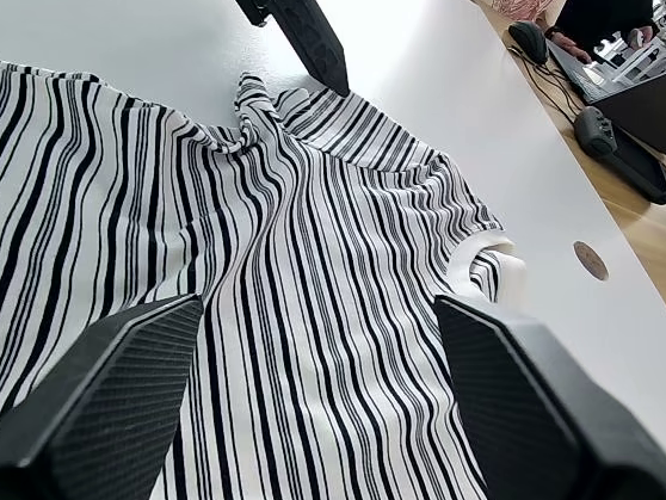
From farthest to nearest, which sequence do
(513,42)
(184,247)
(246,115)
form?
1. (513,42)
2. (246,115)
3. (184,247)

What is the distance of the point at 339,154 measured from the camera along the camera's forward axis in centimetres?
28.3

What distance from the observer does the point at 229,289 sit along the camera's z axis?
180 mm

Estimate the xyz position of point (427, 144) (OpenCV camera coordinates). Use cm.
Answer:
(9.2, -10.1, 36.3)

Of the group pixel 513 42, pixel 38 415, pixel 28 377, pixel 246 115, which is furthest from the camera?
pixel 513 42

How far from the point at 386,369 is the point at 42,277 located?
0.546ft

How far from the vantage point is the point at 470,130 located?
1.394 feet

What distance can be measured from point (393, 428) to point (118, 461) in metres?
0.143

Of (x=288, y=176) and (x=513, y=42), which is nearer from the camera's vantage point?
(x=288, y=176)

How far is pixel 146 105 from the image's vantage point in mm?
219

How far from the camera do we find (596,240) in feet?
1.373

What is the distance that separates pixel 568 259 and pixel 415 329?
232mm

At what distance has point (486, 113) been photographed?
474 mm

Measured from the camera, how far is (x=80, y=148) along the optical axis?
0.188 meters

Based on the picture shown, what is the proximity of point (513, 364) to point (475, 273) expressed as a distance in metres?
0.225

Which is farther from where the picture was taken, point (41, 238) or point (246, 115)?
point (246, 115)

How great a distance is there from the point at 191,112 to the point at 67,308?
147 millimetres

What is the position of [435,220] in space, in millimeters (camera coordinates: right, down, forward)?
(80, -23, 288)

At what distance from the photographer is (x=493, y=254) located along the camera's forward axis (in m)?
0.291

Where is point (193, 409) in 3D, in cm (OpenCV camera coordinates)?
(-5.7, 6.6, 14.3)

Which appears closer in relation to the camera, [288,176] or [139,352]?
[139,352]

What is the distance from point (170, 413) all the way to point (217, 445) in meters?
0.070

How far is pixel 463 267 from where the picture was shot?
10.85 inches
